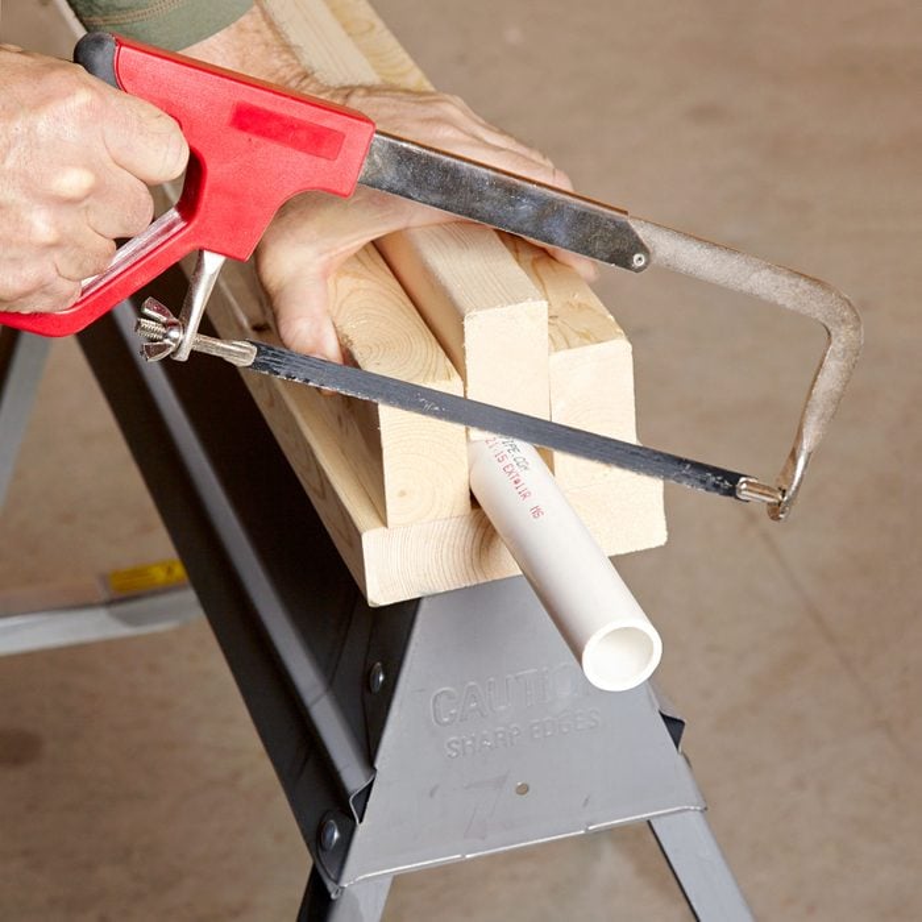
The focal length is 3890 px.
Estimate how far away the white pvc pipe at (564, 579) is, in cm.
188.9
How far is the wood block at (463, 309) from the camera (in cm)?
194.7
